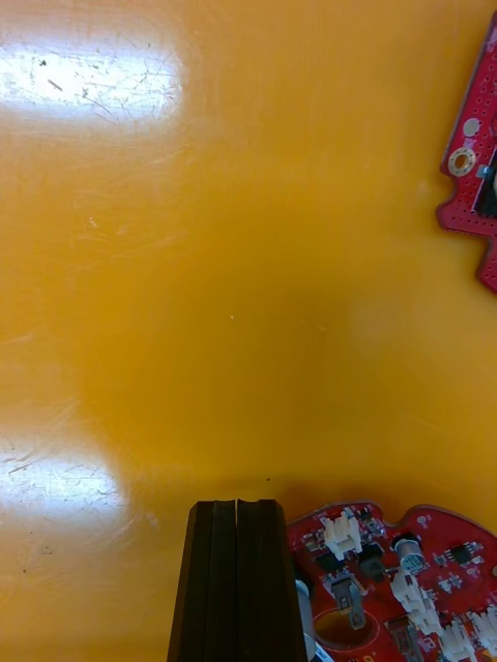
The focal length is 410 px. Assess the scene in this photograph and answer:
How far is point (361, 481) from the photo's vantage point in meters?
0.117

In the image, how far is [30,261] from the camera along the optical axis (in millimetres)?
94

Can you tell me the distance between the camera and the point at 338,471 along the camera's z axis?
0.116m

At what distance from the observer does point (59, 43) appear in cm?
8.2

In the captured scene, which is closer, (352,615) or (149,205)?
(149,205)

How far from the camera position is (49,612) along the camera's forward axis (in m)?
0.121

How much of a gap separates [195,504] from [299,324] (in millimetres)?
53

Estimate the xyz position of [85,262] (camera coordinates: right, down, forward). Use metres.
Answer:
(-0.036, -0.014, 0.095)

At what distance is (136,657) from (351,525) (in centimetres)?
8.6

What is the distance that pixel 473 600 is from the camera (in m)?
0.115

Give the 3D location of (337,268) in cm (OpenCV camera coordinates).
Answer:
(2.4, -1.3, 10.0)

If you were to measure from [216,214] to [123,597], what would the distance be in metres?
0.116

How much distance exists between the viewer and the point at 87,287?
0.096m

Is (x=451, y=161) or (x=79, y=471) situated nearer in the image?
(x=451, y=161)

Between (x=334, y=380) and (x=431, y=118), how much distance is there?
0.066 meters

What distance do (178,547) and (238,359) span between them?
0.200 ft

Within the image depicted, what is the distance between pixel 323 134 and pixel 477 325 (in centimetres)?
6.4

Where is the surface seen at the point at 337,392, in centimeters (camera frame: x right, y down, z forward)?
(2.6, 1.9, 10.9)

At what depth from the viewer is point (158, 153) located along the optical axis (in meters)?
0.090

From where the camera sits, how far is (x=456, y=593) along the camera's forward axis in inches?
4.49
